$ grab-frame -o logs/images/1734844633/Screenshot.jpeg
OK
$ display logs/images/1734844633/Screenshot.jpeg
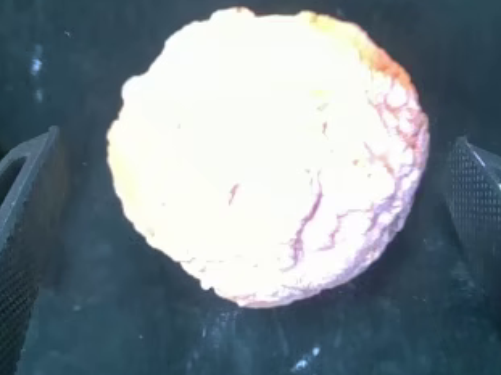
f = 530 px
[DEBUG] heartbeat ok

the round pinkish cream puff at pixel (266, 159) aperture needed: 0.070 meters.
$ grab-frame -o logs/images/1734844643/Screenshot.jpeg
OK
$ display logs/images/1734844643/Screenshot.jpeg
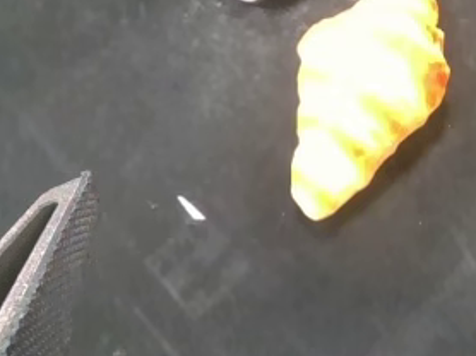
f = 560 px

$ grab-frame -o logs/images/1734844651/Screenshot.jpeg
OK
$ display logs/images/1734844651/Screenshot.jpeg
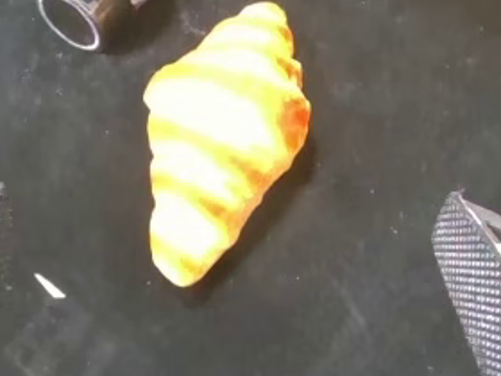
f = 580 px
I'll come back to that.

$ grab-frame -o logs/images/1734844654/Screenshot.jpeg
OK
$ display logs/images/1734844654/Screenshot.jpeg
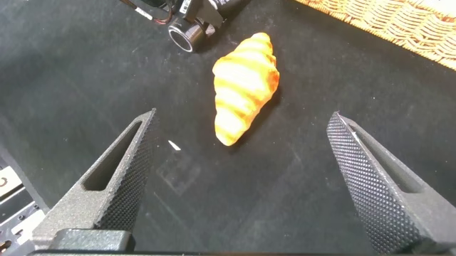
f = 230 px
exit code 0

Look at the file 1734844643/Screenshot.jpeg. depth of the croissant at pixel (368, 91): 0.288 meters.
